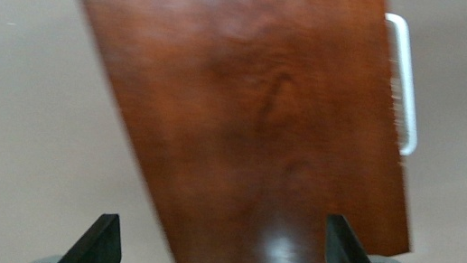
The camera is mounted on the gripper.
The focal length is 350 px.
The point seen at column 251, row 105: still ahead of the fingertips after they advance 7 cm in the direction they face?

yes

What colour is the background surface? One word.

Grey

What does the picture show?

A blurry close-up of a glossy brown wood-look panel on a pale surface, with a white handle-like piece at its right edge and dark gripper tips at the bottom.

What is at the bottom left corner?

It is a black tip of the gripper.

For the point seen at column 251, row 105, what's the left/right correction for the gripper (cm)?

1.5 cm right

